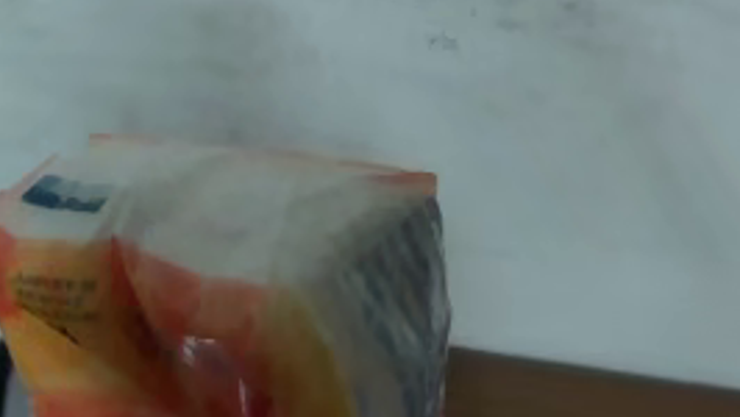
| depth of the spot at pixel [318, 151] (inches) | 9.5 |
| depth of the spot at pixel [655, 321] (inches) | 12.1 |
| depth of the spot at pixel [18, 315] (inches) | 3.6 |
| depth of the spot at pixel [477, 137] (inches) | 9.4 |
| depth of the spot at pixel [262, 54] (inches) | 8.6 |
